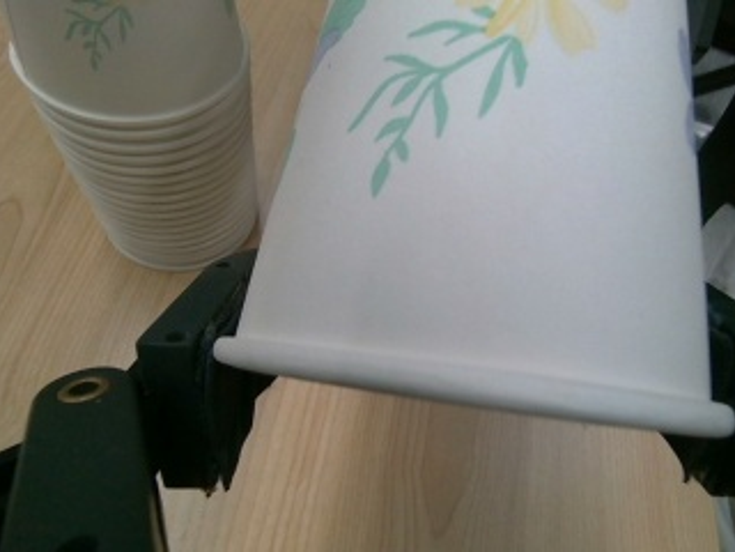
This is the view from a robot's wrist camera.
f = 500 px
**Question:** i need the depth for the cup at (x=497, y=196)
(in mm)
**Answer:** 58

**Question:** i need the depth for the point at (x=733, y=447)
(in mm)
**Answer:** 67

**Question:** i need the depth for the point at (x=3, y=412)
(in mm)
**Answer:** 197

